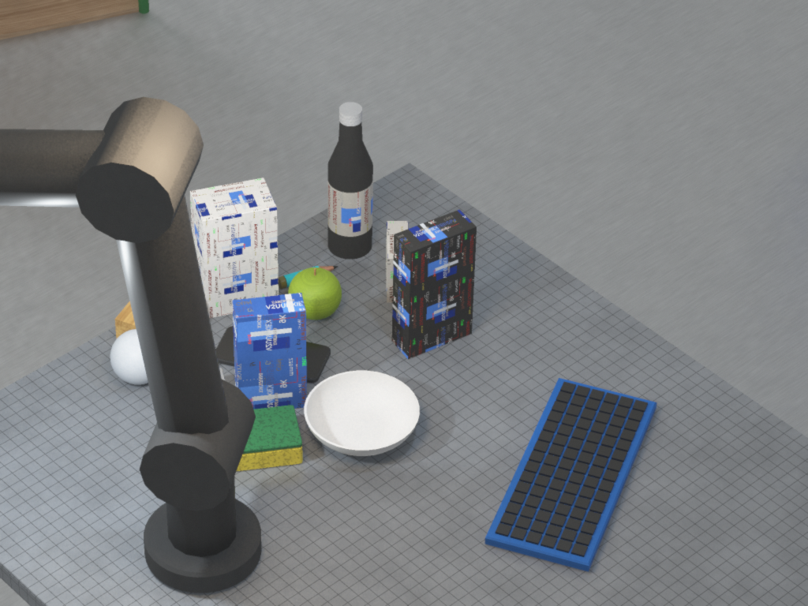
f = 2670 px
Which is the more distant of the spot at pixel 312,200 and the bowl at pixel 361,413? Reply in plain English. Between the bowl at pixel 361,413 and the spot at pixel 312,200, the one that lies farther from the camera is the spot at pixel 312,200.
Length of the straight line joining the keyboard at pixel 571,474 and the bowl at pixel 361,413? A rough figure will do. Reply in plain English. distance from the keyboard at pixel 571,474 to the bowl at pixel 361,413 is roughly 28 centimeters
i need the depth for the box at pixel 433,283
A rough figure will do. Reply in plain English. Measured from the camera, the box at pixel 433,283 is 339 centimeters away.
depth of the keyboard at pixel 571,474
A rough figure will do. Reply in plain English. The range from the camera to the keyboard at pixel 571,474 is 327 centimeters.
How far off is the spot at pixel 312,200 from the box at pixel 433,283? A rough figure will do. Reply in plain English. The Euclidean distance from the box at pixel 433,283 to the spot at pixel 312,200 measures 156 centimeters.
